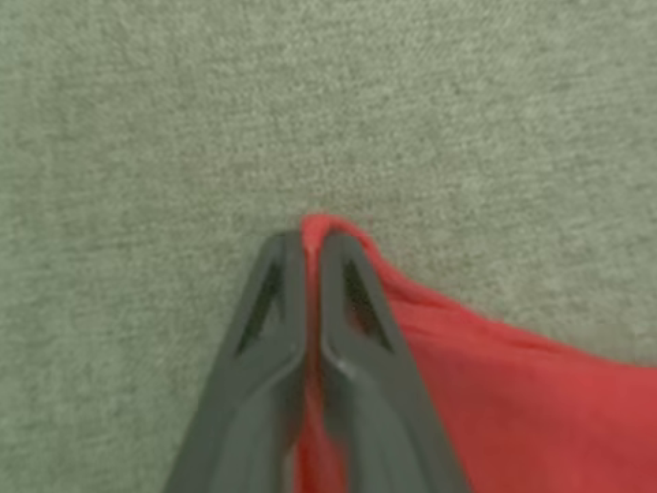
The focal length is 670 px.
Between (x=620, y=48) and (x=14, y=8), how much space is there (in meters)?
0.096

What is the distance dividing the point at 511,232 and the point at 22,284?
7.1cm

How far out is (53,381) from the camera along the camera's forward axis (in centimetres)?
8.6

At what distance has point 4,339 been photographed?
0.086 meters

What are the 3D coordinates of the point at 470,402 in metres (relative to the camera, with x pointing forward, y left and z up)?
(0.096, -0.020, -0.022)

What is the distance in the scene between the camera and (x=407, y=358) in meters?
0.080

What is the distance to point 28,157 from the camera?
0.300ft

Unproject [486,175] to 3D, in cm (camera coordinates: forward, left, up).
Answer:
(10.2, -2.4, 1.1)

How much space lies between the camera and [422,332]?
9.7cm

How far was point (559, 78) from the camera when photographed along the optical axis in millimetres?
107

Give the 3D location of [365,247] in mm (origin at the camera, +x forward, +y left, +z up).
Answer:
(94, -5, 0)

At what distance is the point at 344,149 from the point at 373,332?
2.9 centimetres

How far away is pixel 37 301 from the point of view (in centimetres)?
8.8

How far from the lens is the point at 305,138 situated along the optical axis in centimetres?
9.8

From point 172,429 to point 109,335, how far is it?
15 mm

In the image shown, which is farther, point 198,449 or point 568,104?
point 568,104

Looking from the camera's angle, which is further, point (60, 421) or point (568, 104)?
point (568, 104)

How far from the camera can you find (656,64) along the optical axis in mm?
110

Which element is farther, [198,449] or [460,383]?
[460,383]

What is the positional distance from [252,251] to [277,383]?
0.078 ft
